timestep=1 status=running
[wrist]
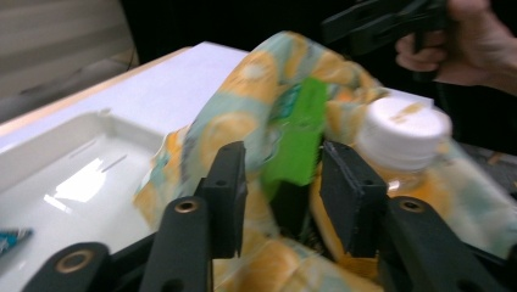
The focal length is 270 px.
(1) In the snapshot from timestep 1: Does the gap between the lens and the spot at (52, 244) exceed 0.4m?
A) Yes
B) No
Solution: B)
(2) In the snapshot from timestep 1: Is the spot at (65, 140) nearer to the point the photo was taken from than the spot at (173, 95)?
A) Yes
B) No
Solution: A)
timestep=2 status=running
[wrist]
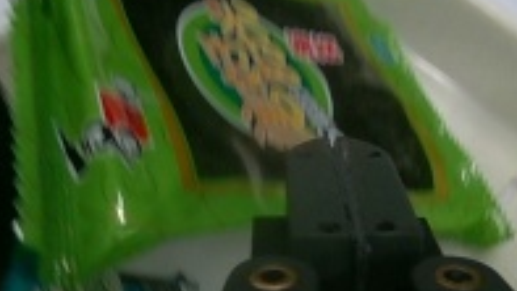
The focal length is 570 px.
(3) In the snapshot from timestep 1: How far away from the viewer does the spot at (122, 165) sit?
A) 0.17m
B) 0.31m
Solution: B)
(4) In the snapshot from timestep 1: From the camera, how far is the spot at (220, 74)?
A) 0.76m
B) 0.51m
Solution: B)
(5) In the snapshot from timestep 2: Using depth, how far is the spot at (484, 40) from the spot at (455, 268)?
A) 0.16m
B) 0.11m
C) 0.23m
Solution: A)
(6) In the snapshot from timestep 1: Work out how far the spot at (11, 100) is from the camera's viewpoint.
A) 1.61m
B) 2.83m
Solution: A)
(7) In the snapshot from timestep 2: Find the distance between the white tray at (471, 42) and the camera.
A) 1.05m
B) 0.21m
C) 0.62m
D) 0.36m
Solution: B)
